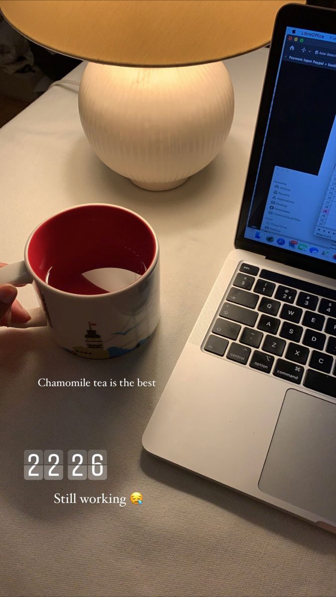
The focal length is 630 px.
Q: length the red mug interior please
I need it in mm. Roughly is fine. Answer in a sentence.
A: My estimate is 102 millimeters.
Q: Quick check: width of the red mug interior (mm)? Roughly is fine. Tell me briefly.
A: 71 millimeters or so.
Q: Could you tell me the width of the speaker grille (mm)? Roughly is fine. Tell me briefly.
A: Looks like 10 millimeters.
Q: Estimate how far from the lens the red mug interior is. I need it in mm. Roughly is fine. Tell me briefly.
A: Approximately 515 millimeters.
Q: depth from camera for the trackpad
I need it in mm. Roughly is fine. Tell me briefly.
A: Maybe 442 millimeters.
